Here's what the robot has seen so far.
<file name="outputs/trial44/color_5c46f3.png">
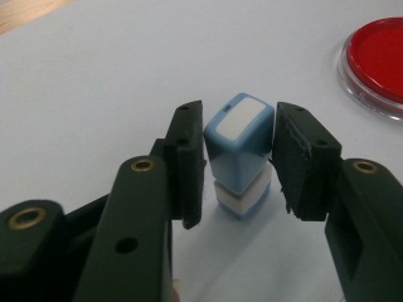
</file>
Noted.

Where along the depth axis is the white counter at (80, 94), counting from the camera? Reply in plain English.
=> Its depth is about 18.4 cm.
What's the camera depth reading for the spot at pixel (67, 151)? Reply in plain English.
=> Roughly 15.9 cm.
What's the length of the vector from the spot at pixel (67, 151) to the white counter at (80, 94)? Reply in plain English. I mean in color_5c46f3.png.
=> approx 4.4 cm
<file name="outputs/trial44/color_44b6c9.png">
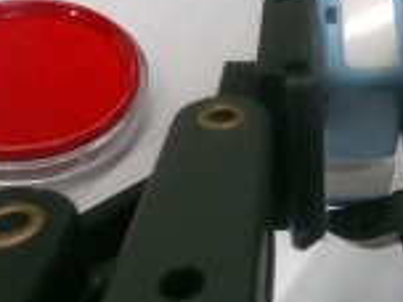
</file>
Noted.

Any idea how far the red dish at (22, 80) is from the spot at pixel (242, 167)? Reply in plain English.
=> approx 16.2 cm
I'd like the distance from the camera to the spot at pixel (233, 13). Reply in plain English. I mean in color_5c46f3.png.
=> Roughly 21.5 cm.
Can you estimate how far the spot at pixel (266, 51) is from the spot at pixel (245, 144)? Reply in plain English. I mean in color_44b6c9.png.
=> approx 2.1 cm
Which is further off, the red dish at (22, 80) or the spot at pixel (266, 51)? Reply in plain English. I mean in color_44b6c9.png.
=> the red dish at (22, 80)
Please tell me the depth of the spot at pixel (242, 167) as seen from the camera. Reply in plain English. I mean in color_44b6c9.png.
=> The camera is 7.0 cm from the spot at pixel (242, 167).
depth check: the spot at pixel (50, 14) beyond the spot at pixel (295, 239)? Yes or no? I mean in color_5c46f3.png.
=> yes
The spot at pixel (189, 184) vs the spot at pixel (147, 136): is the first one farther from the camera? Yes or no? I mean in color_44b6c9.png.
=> no
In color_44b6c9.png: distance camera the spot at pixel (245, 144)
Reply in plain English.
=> About 7.4 cm from the camera.
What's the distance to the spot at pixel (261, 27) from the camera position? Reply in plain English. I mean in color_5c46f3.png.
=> Its depth is about 20.2 cm.
